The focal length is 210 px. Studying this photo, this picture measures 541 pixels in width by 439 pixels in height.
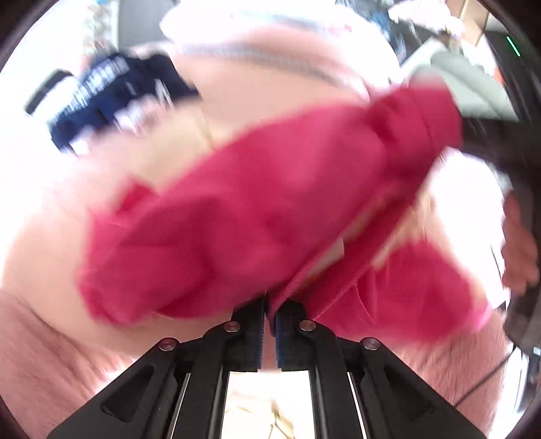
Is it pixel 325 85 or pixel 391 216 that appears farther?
pixel 325 85

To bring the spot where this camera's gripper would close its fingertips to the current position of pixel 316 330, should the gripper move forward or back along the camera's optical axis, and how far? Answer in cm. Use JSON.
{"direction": "back", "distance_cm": 6.1}

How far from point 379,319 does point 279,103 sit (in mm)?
422

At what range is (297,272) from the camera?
87mm

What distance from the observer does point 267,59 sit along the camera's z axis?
22.27 inches

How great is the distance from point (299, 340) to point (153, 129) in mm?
344

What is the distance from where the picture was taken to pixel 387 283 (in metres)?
0.161

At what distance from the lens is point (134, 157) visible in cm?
23.1

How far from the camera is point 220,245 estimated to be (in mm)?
85

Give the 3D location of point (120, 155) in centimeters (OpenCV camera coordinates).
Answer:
(-21.0, -10.4, 22.7)

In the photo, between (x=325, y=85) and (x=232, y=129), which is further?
(x=325, y=85)

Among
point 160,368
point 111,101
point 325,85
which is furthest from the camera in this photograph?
point 325,85

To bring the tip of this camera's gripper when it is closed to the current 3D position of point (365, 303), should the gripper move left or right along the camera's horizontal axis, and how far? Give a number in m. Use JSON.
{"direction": "right", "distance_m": 0.077}

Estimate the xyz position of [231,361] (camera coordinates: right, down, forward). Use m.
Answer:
(-0.012, 0.044, 0.059)

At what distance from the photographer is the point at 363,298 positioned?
0.488ft

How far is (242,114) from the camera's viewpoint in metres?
0.329

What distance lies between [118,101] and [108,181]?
0.137 m

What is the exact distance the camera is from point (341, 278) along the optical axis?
0.100 m

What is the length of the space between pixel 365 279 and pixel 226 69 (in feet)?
2.128

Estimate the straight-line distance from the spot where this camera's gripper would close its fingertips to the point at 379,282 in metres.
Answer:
0.101

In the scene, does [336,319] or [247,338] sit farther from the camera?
[336,319]

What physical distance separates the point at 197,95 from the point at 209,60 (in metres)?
0.363

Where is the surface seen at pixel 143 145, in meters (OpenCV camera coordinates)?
(-0.182, -0.121, 0.245)

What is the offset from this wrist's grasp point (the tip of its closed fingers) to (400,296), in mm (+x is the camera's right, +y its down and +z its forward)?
(121, 27, 27)

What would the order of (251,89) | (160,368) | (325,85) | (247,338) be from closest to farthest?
(160,368) → (247,338) → (251,89) → (325,85)

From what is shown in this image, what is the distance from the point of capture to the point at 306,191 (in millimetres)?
79
